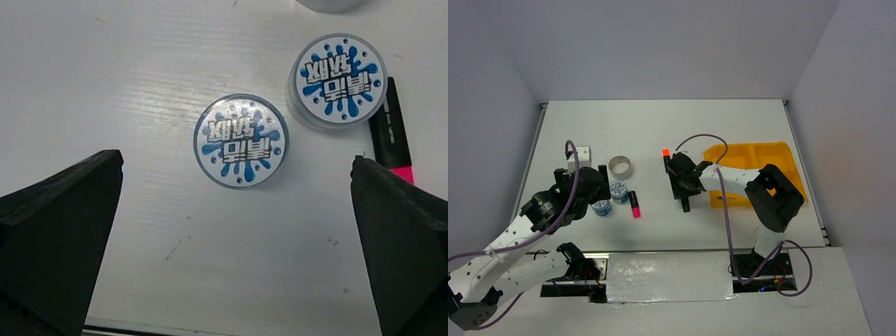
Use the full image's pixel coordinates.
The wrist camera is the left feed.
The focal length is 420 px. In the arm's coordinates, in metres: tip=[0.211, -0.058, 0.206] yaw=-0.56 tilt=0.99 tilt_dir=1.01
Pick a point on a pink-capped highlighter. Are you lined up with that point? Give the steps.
Pink-capped highlighter: pixel (391, 135)
Where the gripper would land if lowered straight down: (240, 163)
Offset right in the picture ≈ 0.116 m
Offset up in the picture ≈ 0.022 m
Picture right, in the arm's axes = (cos(yaw), sin(yaw)) = (cos(-0.56), sin(-0.56)) = (0.847, -0.531)
Picture up, in the arm's axes = (-sin(yaw), cos(yaw)) = (0.531, 0.847)
Move = offset right × picture right + offset up × picture up = 0.116 × (0.847, -0.531) + 0.022 × (0.531, 0.847) = (0.110, -0.043) m
Goal = tip + move = (0.211, -0.058) + (0.110, -0.043) = (0.321, -0.101) m
Length of the move = √(0.110² + (-0.043)²) = 0.118 m
Lined up (within 0.02 m)? 0.118 ≥ 0.02, so no
